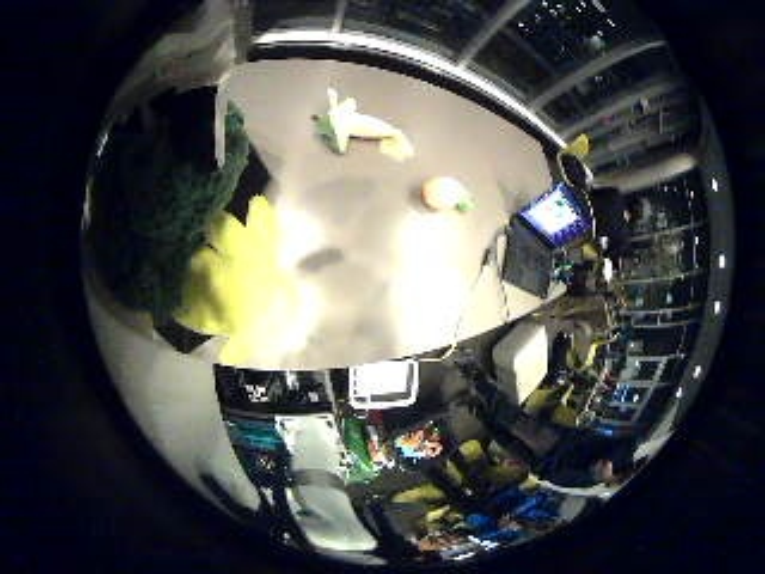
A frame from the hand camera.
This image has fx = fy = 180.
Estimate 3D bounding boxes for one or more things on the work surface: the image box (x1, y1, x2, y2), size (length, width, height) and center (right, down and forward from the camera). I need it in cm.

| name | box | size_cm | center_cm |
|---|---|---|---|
| banana plush toy | [318, 88, 414, 160] | [27.6, 16.3, 5.8] | [-6.6, -36.7, 33.7] |
| orange peach toy | [421, 177, 473, 213] | [19.2, 7.6, 8.3] | [19.0, -23.7, 40.6] |

